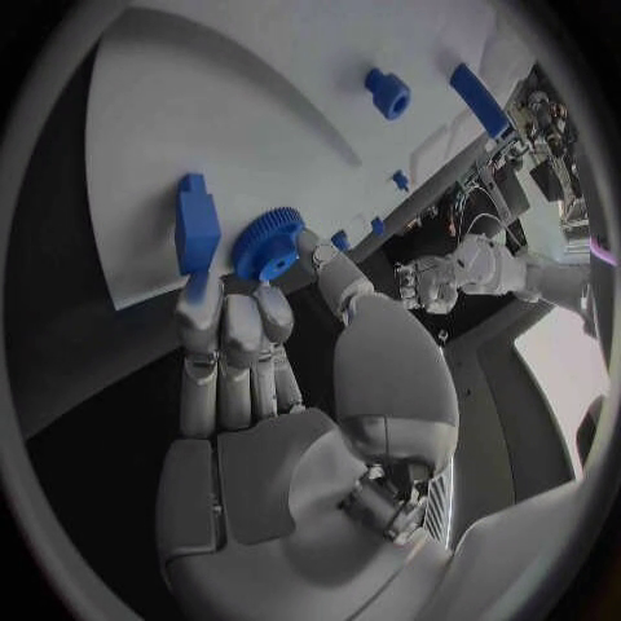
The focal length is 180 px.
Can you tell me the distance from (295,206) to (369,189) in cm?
9.4

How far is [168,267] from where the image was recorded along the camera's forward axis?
0.08 meters

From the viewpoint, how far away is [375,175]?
0.447 ft

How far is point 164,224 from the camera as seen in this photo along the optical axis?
0.184 feet

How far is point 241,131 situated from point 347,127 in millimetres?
57

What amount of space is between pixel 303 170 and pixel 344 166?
0.04m

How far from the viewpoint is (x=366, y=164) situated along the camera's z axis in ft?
0.37

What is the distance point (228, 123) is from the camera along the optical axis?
0.140 feet

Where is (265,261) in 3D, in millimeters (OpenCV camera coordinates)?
(-26, -24, 105)

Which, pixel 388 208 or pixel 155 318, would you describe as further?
pixel 388 208

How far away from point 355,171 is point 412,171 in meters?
0.13

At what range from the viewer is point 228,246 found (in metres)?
0.10

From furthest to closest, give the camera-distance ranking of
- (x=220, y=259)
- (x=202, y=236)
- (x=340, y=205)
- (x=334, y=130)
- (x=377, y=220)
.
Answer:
1. (x=377, y=220)
2. (x=340, y=205)
3. (x=220, y=259)
4. (x=334, y=130)
5. (x=202, y=236)

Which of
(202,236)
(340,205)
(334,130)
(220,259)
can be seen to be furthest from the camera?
(340,205)

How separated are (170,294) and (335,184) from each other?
14.0 centimetres

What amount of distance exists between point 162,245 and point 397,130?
0.16 meters

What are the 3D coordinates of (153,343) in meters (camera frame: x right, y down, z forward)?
(-0.159, 0.028, 0.137)

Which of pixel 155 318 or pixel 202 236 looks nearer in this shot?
pixel 202 236

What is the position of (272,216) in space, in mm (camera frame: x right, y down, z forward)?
(-21, -45, 98)

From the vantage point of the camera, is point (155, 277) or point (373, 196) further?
point (373, 196)

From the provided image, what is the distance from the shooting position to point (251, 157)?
0.198 ft

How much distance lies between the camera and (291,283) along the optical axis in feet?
1.05

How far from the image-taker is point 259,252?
10.6 centimetres
